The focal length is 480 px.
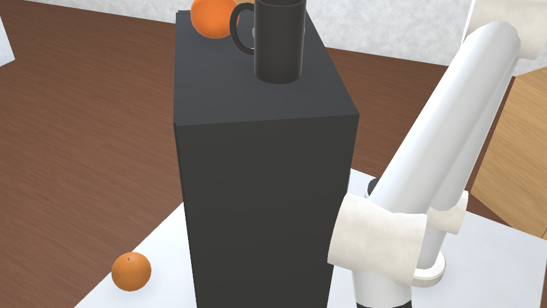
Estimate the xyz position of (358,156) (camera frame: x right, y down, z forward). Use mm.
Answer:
(471, 12, 2649)

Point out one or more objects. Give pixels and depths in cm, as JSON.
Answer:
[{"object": "mug", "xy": [274, 38], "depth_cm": 59.7}]

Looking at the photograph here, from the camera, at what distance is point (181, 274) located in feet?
3.382

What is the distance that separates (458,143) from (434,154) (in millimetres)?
37

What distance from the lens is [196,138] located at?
0.572m

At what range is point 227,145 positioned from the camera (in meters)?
0.586

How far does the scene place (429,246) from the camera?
969 mm

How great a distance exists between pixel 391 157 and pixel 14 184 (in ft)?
6.505

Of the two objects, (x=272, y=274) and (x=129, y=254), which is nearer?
(x=272, y=274)

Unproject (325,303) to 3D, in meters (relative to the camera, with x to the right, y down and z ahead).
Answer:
(0.092, 0.264, 0.839)

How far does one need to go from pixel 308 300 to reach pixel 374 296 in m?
0.307

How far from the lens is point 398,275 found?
20.53 inches

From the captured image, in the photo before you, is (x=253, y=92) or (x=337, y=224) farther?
(x=253, y=92)

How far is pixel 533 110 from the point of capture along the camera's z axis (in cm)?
198.1

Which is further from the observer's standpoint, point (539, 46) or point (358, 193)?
point (358, 193)

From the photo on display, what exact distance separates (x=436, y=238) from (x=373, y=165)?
1.657 metres

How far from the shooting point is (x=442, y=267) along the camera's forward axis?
1021 millimetres

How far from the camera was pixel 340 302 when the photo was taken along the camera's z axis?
986mm
